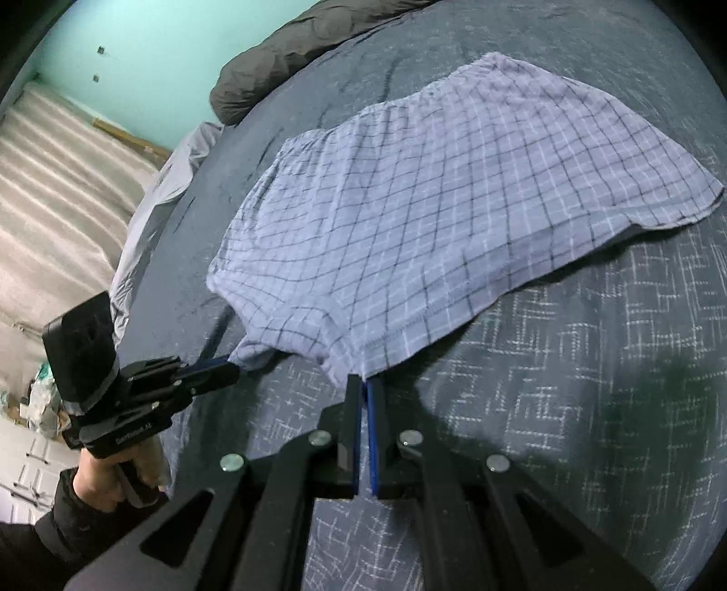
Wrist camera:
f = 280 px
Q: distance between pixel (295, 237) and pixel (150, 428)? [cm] 19.3 cm.
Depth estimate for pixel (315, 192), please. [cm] 24.1 cm.
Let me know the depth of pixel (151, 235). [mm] 886 mm.
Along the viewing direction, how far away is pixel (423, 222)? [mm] 158 mm.
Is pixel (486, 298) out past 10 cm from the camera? Yes.
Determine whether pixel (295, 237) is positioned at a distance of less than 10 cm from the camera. No.
